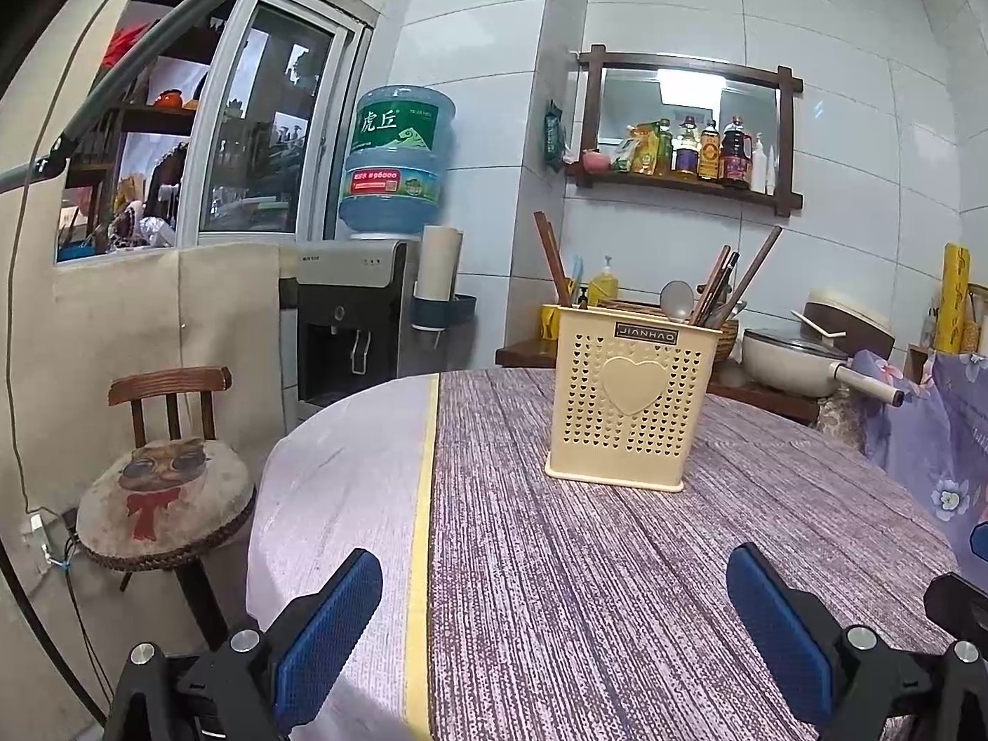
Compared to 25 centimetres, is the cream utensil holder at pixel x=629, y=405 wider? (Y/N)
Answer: N.
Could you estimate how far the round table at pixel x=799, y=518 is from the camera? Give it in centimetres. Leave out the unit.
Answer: 35.9
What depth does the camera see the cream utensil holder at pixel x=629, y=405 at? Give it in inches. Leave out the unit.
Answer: 14.6
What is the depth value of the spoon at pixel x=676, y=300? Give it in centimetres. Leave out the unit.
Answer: 39.4
